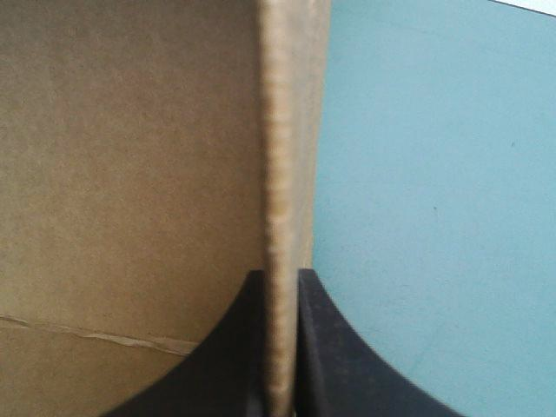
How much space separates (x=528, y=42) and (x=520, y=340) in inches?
10.23

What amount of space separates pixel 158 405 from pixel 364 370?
0.034 meters

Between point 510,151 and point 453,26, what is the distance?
0.129 metres

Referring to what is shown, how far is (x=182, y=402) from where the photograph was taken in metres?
0.061

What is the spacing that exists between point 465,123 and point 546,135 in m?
0.066

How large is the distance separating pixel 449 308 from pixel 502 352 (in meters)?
0.045

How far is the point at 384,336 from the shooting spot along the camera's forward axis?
1.052ft

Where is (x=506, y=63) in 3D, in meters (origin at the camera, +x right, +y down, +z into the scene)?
(0.205, -0.111, 0.386)

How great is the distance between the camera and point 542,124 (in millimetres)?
367

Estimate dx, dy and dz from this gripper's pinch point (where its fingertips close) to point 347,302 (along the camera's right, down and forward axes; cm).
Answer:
(5.2, 5.5, 20.6)

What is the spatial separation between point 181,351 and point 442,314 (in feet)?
0.708

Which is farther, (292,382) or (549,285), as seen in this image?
(549,285)

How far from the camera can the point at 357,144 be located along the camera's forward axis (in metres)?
0.368

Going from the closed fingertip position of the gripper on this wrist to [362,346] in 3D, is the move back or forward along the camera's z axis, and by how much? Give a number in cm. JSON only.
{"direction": "back", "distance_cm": 4.0}

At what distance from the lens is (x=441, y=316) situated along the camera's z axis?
12.70 inches

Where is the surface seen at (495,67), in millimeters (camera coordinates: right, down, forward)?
(194, -108, 385)

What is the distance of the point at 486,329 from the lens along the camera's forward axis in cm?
31.8

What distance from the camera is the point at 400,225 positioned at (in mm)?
345

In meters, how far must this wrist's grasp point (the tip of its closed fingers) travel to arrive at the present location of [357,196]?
0.241

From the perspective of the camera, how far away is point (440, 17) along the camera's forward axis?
403mm

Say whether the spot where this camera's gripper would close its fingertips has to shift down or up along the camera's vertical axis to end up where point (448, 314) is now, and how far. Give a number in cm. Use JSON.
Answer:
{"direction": "down", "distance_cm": 6.2}

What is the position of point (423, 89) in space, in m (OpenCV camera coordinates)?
(0.129, -0.087, 0.381)

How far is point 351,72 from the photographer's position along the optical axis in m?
0.389

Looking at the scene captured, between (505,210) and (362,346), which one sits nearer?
(362,346)
